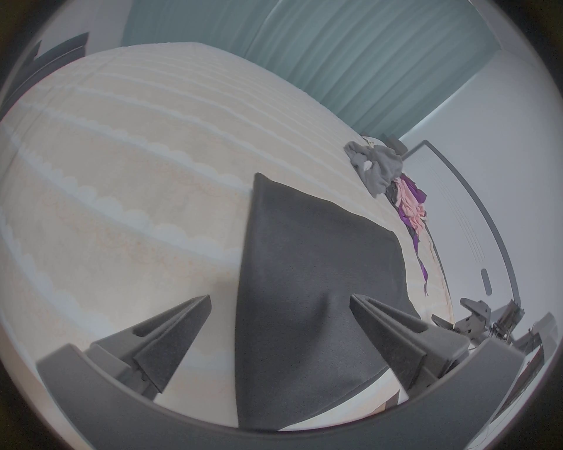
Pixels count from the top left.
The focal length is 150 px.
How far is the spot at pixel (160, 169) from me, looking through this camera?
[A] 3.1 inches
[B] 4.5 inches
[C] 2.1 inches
B
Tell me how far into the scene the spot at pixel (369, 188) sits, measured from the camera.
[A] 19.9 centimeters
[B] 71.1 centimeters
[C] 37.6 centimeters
C
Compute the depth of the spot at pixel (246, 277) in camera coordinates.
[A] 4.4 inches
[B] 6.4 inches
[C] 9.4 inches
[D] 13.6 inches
A
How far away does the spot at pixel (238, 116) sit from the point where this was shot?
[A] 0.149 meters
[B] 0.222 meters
B
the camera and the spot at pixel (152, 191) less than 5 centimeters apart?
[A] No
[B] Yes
A
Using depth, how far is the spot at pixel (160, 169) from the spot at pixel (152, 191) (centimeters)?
2.6 centimeters
